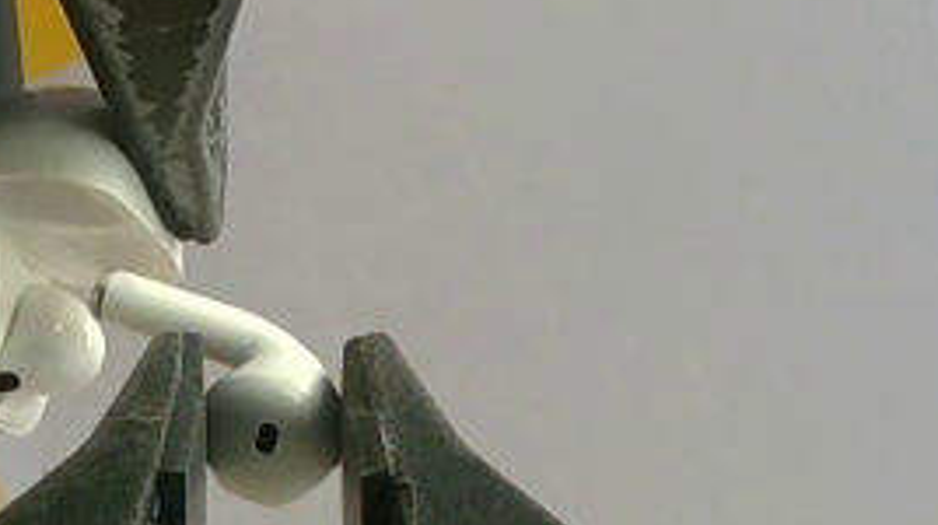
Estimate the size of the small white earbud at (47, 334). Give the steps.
True size ≈ 1.4 cm
Edge pixels: (47, 285), (47, 397)
Size in the image = 397 - 285 = 112 px
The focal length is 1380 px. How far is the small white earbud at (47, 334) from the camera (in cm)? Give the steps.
Depth = focal length · true size / size in the image = 1380 · 1.4 / 112 = 17.2 cm
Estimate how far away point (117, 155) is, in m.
0.150
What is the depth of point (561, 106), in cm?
57.7
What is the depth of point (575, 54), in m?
0.576
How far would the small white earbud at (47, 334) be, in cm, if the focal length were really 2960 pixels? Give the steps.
Depth = focal length · true size / size in the image = 2960 · 1.4 / 112 = 37.0 cm
